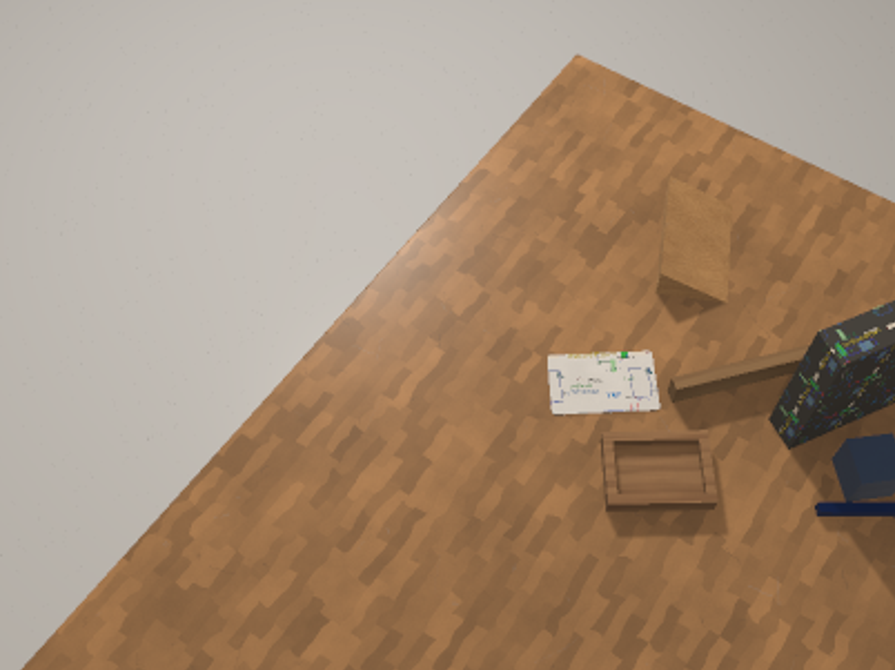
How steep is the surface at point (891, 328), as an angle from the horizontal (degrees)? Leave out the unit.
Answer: 1
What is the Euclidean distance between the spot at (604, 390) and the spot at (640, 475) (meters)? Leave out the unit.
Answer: 0.08
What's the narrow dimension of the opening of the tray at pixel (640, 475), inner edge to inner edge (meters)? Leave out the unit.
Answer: 0.04
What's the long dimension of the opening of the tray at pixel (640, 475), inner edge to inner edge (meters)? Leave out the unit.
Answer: 0.07
